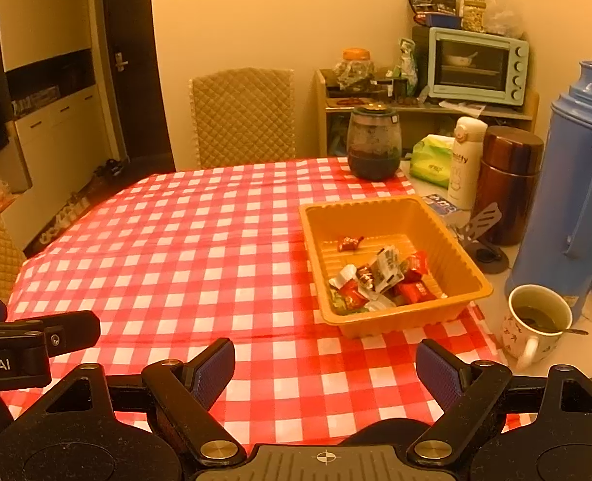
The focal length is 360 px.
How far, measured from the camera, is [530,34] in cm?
108.2

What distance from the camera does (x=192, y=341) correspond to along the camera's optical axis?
44.7cm

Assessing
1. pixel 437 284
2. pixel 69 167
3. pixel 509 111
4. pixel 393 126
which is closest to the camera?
pixel 437 284

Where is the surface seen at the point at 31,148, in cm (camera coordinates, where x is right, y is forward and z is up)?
(-183.9, 197.3, 64.8)

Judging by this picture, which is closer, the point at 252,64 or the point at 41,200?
the point at 252,64

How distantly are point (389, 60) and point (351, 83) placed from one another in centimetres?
28.8

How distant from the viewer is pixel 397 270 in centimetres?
45.6

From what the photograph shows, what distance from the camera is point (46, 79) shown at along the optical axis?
2.183 m

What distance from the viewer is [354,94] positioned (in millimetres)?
1368

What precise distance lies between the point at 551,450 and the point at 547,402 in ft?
0.060

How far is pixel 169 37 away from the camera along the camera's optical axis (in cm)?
141.0

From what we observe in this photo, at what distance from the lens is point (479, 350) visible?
1.265 feet

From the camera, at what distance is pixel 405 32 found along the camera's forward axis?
1.381 m

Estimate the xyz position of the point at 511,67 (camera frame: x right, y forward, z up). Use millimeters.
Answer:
(847, 1158, 715)

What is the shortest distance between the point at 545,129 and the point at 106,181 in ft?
10.095

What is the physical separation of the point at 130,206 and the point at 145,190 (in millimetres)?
93

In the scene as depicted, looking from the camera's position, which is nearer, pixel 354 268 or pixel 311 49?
pixel 354 268

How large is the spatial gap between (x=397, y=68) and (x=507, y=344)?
1377mm

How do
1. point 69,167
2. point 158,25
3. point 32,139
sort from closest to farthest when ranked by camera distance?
point 158,25 < point 32,139 < point 69,167

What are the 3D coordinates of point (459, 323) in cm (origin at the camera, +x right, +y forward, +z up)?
(20.9, 42.8, -10.7)

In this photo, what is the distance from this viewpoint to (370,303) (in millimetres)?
444

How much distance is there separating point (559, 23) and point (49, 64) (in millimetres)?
3226

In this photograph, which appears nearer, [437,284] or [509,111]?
[437,284]
